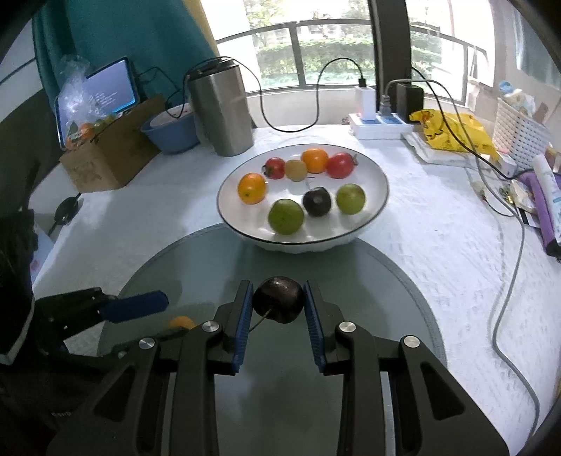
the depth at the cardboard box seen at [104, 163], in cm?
31.2cm
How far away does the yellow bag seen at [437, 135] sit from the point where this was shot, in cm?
22.5cm
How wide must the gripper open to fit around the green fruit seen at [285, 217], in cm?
3.0cm
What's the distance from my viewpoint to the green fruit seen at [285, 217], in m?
0.181m
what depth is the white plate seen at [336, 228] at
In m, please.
0.192m
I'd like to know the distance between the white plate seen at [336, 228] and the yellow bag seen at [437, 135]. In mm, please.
224mm
